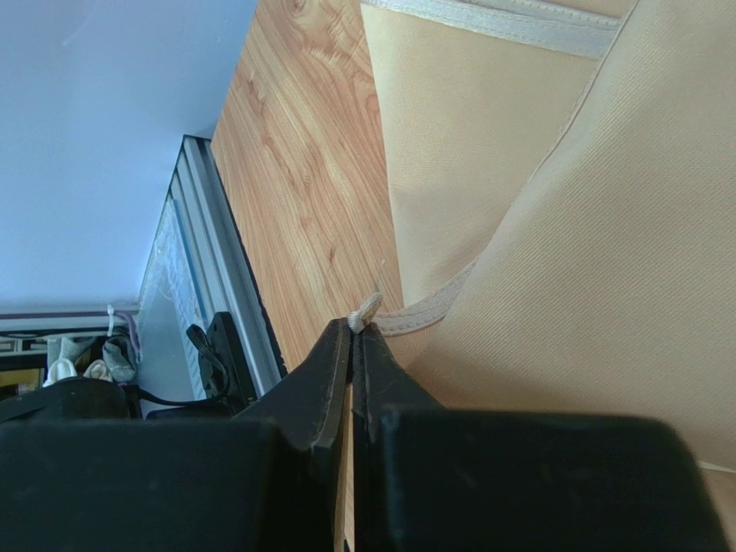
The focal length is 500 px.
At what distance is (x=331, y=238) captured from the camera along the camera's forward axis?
10.97 inches

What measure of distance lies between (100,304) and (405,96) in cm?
58.5

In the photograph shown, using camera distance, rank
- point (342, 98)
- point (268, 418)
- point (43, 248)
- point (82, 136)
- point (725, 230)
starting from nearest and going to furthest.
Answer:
point (268, 418) < point (725, 230) < point (342, 98) < point (82, 136) < point (43, 248)

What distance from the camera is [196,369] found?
0.449 meters

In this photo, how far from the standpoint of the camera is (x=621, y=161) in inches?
5.06

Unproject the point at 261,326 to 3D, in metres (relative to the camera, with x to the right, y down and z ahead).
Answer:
(-0.078, 0.037, 0.358)

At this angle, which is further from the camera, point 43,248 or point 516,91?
point 43,248

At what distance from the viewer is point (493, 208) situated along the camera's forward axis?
6.95 inches

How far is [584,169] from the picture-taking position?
131mm

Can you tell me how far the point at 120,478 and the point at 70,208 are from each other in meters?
0.579

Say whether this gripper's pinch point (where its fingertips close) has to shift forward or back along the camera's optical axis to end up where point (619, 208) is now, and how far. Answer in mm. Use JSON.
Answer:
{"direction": "back", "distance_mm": 22}

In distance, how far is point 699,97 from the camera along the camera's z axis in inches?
4.83

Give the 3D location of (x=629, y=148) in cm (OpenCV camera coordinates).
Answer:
(6.7, -3.3, 12.8)

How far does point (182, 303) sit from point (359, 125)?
0.311 metres

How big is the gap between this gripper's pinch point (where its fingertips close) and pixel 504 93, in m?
0.102

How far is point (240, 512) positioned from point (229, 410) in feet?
1.171

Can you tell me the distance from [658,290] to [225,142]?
14.56 inches

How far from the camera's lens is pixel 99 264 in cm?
59.1

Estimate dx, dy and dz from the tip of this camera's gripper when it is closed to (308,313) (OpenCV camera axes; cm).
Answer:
(-3.0, 0.6, 15.0)

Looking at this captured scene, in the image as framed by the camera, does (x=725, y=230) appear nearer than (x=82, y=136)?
Yes

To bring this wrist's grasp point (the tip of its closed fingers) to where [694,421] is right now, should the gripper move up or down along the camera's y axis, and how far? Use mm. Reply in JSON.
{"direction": "down", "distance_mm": 18}

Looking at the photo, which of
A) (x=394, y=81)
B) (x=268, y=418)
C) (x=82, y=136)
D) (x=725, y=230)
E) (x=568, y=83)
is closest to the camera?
(x=268, y=418)

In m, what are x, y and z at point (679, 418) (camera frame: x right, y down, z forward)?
(0.076, 0.035, 0.122)

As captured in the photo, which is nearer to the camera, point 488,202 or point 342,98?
point 488,202

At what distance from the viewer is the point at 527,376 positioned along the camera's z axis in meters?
0.137

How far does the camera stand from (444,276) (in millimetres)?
186

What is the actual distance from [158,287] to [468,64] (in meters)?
0.477
